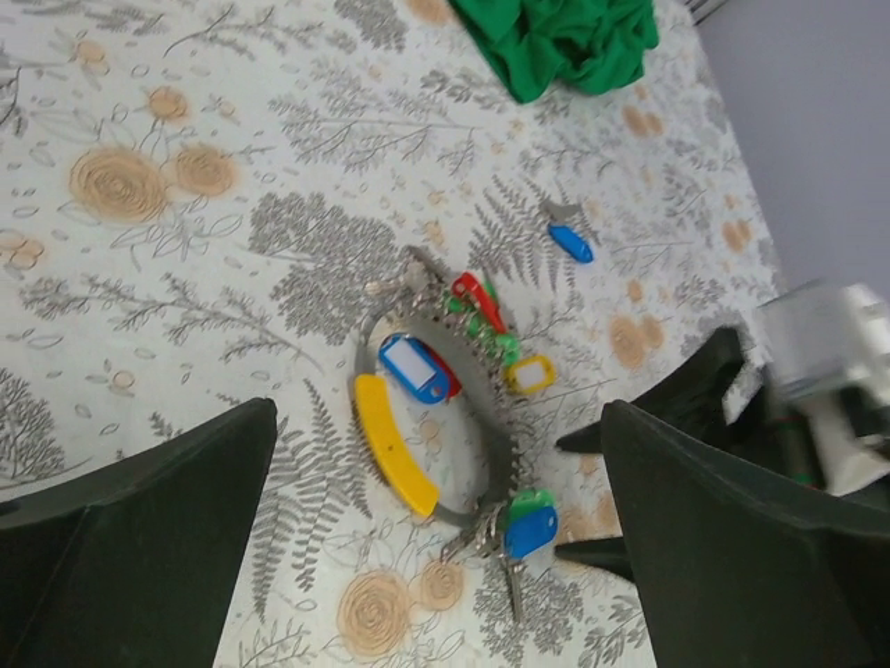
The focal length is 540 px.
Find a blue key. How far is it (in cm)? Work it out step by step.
Pixel: (526, 535)
Edge pixels: (521, 516), (540, 547)
Span in pixels = sqrt((540 - 521)^2 + (547 - 516)^2) = 36 px
Actual span ≈ 2.2 cm
Distance from the camera = focal length * actual span / span in pixels = 540 * 2.2 / 36 = 33.0 cm
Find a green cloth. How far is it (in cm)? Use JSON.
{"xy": [581, 42], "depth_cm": 47.9}
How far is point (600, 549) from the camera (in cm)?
26.5
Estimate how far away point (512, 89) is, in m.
0.446
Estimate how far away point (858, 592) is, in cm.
5.8
